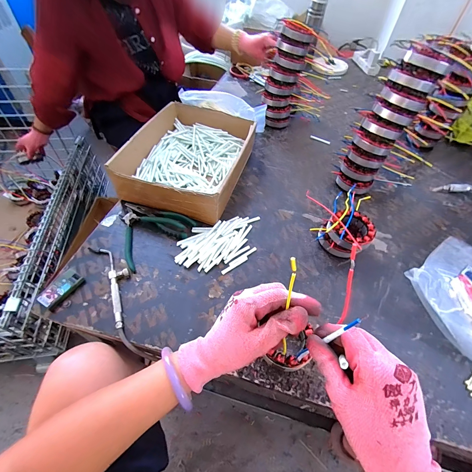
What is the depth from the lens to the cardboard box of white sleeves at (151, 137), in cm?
61.1
